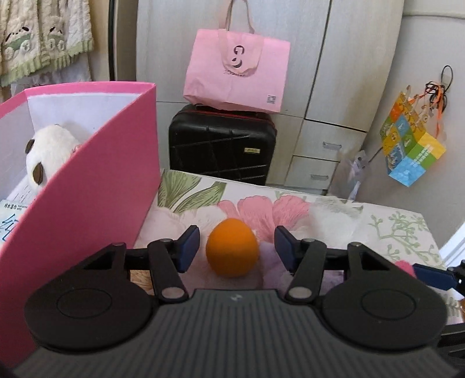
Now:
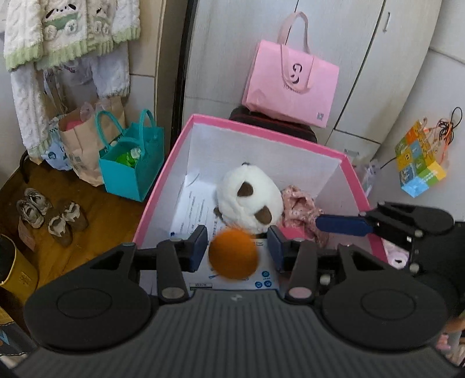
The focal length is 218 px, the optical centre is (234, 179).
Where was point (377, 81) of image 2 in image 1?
[346, 57]
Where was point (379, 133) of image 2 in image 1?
[361, 119]
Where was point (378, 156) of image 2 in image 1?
[365, 147]
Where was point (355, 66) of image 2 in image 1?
[315, 42]
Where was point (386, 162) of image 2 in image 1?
[375, 152]
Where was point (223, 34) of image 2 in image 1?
[163, 32]
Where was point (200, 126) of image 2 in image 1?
[31, 98]
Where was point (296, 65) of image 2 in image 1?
[237, 48]
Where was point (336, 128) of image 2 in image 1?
[306, 118]
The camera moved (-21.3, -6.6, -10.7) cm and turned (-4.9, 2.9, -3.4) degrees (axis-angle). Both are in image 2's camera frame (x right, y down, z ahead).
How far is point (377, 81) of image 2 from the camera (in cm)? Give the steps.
Match in image 1: (346, 57)
Lens distortion: too large to triangulate
Estimated depth ≈ 75.6 cm
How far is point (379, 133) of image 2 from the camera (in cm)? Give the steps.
Match in image 1: (361, 119)
Lens distortion: too large to triangulate
Estimated depth ≈ 94.7 cm
